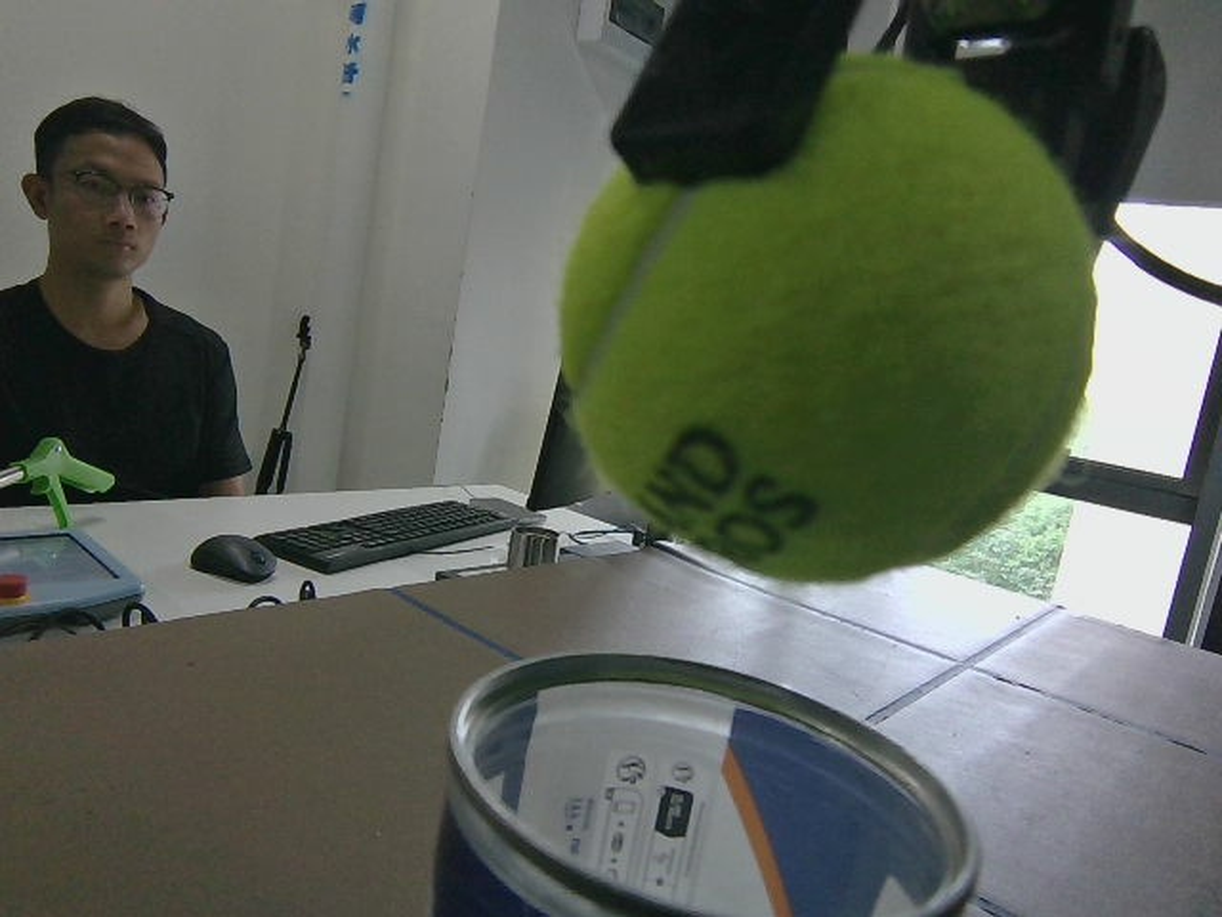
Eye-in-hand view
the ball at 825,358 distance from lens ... 12.6 centimeters
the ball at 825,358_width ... 8.6 centimeters
